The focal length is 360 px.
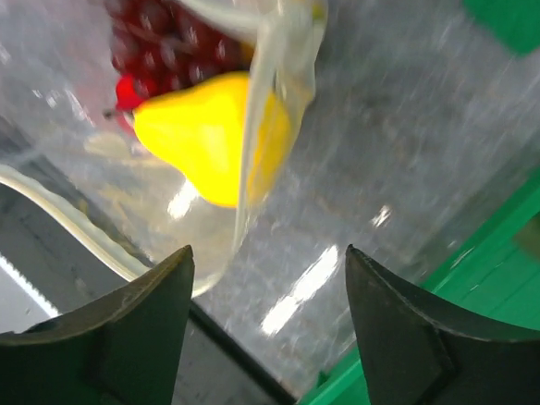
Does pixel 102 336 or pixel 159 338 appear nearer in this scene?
pixel 102 336

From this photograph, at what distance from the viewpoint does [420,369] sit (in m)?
0.074

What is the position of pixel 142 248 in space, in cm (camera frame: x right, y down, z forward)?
(-13.4, 4.8, 38.3)

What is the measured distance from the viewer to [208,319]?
378mm

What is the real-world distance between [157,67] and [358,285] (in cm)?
18.5

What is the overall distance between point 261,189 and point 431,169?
6.81 inches

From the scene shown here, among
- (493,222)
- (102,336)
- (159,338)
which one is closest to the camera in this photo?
(102,336)

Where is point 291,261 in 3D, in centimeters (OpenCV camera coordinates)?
(2.1, 5.6, 34.5)

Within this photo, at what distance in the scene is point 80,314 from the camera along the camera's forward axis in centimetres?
8.4

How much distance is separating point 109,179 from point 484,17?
37.0cm

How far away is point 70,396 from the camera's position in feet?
0.198

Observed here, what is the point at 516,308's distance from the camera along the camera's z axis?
11.88 inches

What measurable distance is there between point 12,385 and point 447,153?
1.042 feet

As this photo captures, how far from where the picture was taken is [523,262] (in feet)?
0.969

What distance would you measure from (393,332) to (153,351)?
0.209ft

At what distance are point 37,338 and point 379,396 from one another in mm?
89

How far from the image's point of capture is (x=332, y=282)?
1.111ft

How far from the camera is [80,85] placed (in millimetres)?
374

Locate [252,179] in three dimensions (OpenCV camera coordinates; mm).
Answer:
(-9, -12, 193)

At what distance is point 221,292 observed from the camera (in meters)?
0.368

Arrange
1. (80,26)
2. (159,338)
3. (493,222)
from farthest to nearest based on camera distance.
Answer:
(80,26) → (493,222) → (159,338)

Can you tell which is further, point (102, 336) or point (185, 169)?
point (185, 169)

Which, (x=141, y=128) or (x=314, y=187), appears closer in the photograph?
(x=141, y=128)
